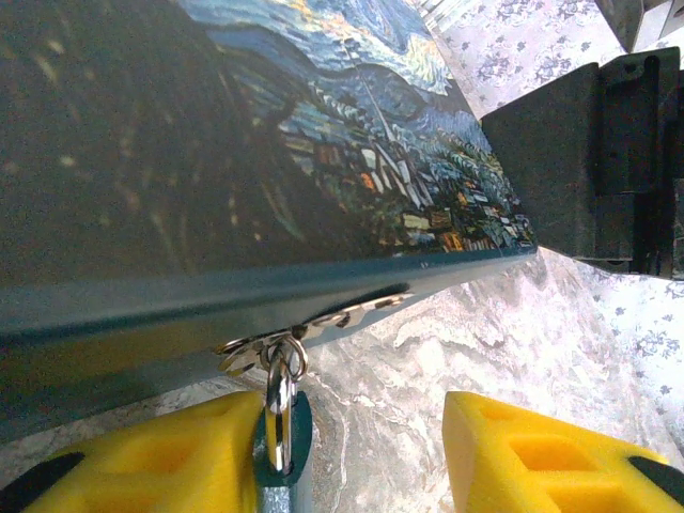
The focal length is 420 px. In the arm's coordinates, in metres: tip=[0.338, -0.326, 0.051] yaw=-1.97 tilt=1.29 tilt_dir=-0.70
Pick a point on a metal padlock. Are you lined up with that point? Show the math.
Metal padlock: pixel (280, 436)
Going straight down, the gripper lands at: (258, 449)
Offset right in the picture ≈ -0.023 m (measured in the arm's xy plane; from this camera angle, the point appears right of the landing spot)
Offset up in the picture ≈ -0.012 m (measured in the arm's xy plane; from this camera angle, the point appears above the landing spot)
Picture right, in the arm's axes = (cos(yaw), sin(yaw)) = (cos(-1.97), sin(-1.97)) = (-0.389, -0.921)
Picture up, in the arm's axes = (-sin(yaw), cos(yaw)) = (0.921, -0.389)
Move = offset right × picture right + offset up × picture up = -0.023 × (-0.389, -0.921) + (-0.012) × (0.921, -0.389) = (-0.002, 0.026) m
Target = tip + move = (0.338, -0.326) + (-0.002, 0.026) = (0.336, -0.300) m
Distance to move = √((-0.002)² + 0.026²) = 0.026 m
Lined up (within 0.02 m)? 0.026 ≥ 0.02, so no
